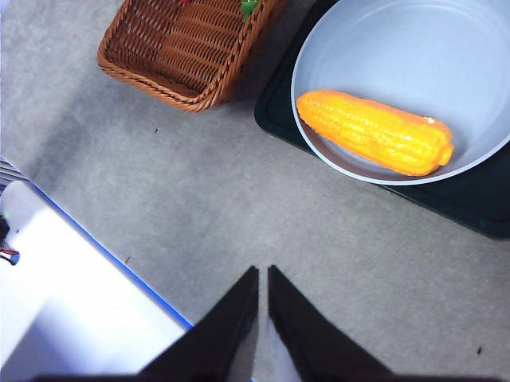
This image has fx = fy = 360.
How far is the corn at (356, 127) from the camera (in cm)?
29.7
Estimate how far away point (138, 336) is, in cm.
37.6
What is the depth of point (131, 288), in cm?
39.5
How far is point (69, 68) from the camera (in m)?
0.543
